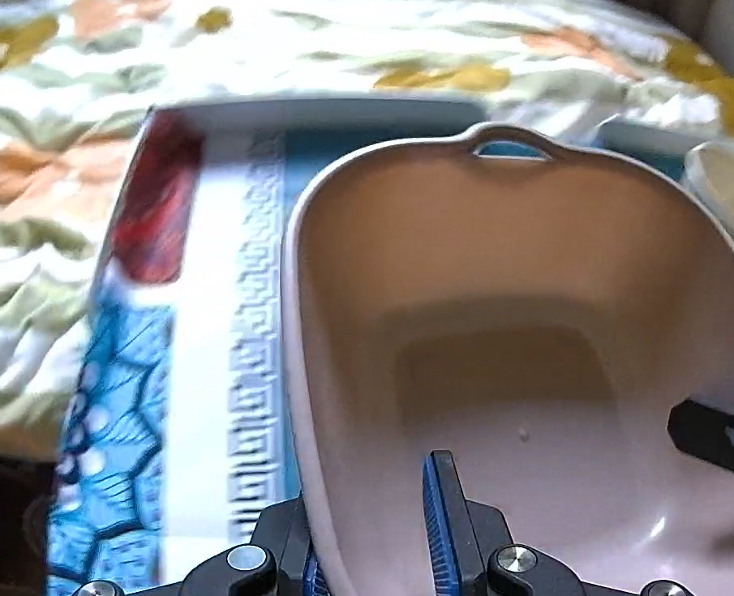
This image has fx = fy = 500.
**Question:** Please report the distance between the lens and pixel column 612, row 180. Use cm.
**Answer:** 15.7 centimeters.

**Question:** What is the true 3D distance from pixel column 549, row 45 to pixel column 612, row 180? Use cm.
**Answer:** 94.5 centimeters.

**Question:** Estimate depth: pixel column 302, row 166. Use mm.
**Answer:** 385 millimeters.

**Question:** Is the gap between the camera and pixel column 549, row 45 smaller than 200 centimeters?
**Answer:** Yes.

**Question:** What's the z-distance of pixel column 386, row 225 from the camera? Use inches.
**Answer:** 6.3 inches.

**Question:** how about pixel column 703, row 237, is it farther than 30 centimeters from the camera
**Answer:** No.

